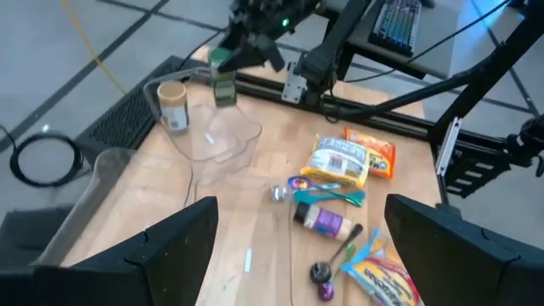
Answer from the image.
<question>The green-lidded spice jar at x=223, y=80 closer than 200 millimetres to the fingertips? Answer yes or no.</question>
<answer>no</answer>
